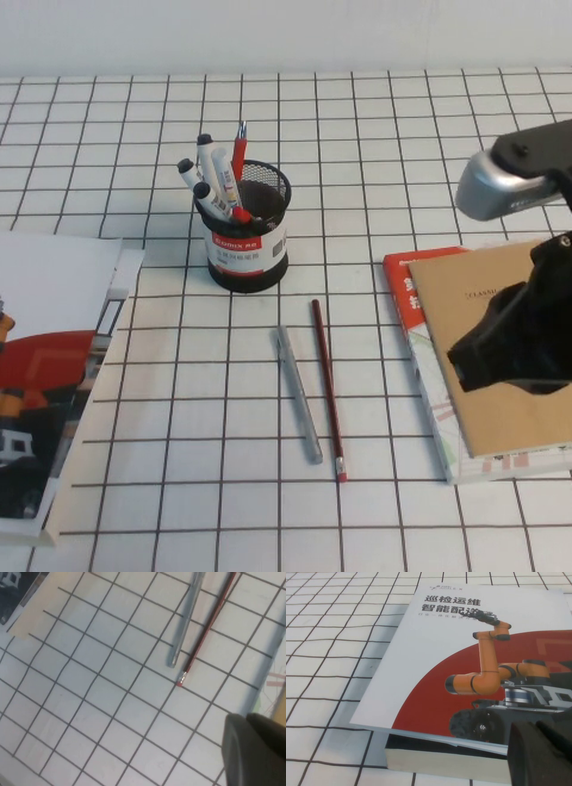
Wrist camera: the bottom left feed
Estimate depth: the silver pen at (x=188, y=619). -> 34.8 cm
What's the depth of the point at (x=180, y=674) in this frame? -> 34.2 cm
Depth estimate for the red pencil at (x=208, y=629), please. -> 33.8 cm
Range to the point at (x=160, y=734)? -> 33.7 cm
